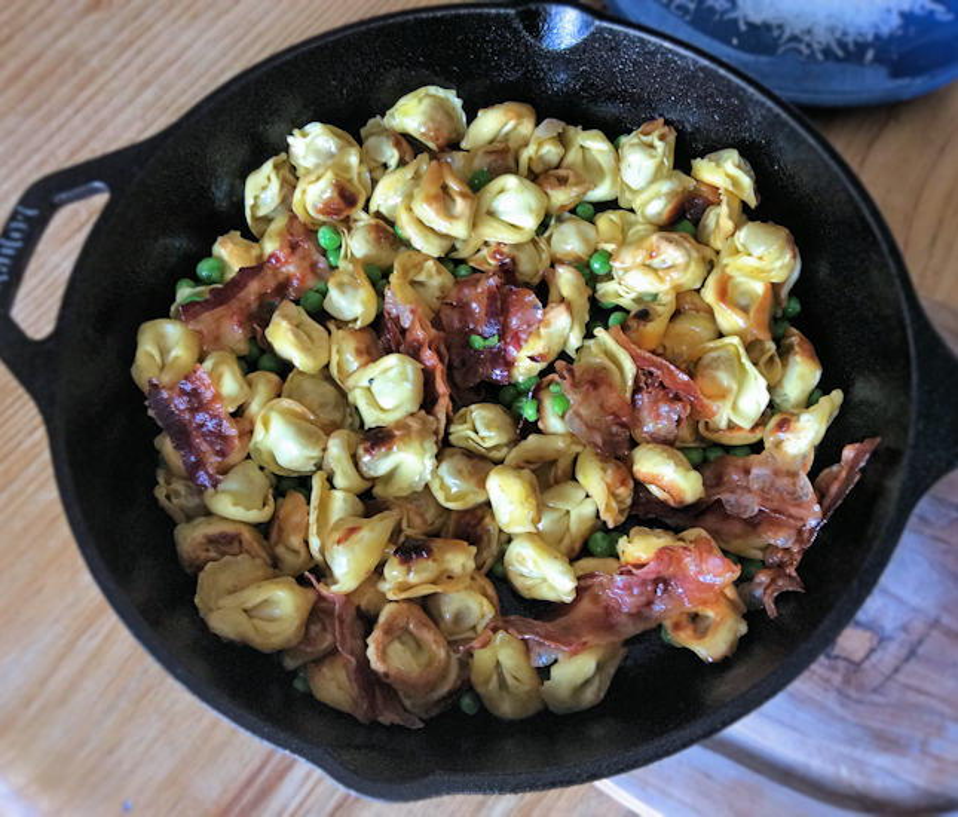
Say the depth of the tortellini seen at 731,383. Roughly is fine. Write numbers in words. five hundred forty millimetres
How far is the browned tortellini seen at 413,658 from the tortellini seen at 731,383? Roughly is fine. Write numbers in words. one hundred forty-four millimetres
Check whether the width of the browned tortellini seen at 413,658 is under 10 millimetres. no
Determine whether the golden tortellini seen at 507,679 is narrower than 16 millimetres. no
Whats the length of the browned tortellini seen at 413,658
Roughly is fine. Write numbers in words. thirty-eight millimetres
